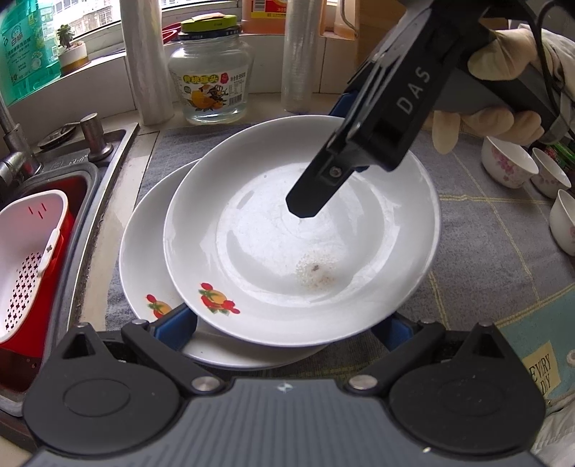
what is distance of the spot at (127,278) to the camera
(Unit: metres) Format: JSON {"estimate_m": 0.147}
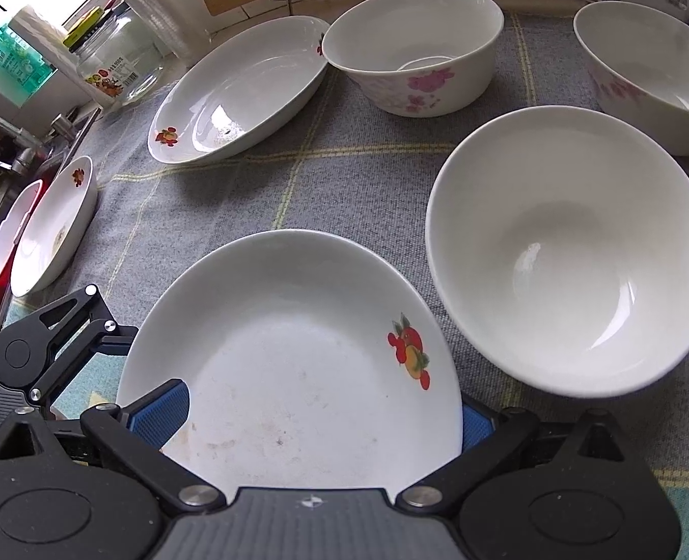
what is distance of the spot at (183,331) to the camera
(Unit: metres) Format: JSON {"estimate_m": 0.179}
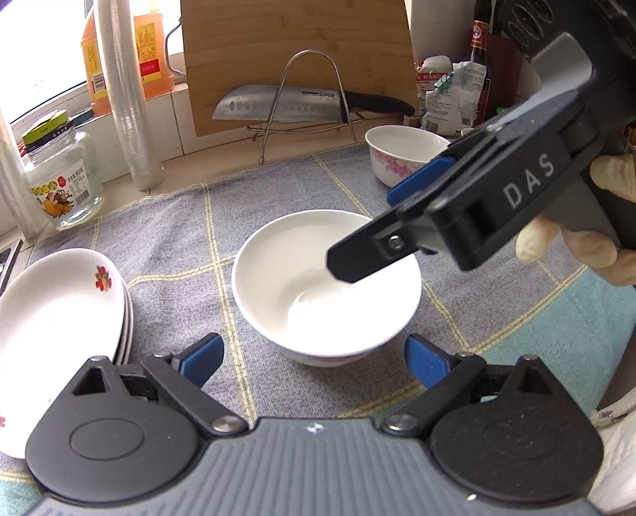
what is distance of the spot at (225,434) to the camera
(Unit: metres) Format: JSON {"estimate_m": 0.056}
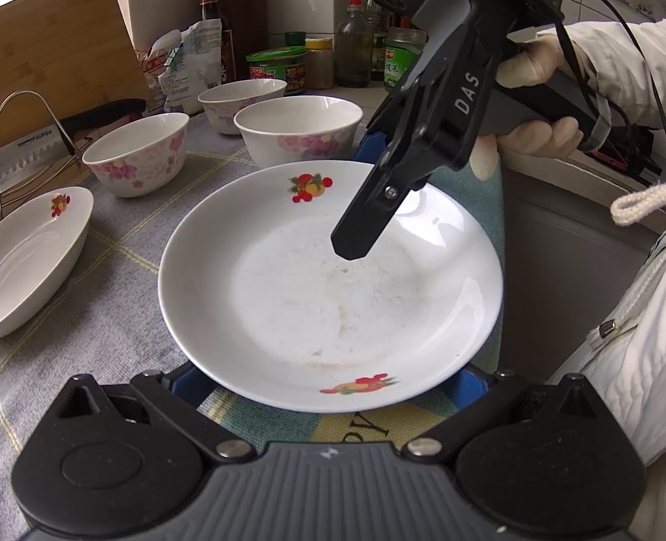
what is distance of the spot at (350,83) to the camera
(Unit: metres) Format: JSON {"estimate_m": 0.523}
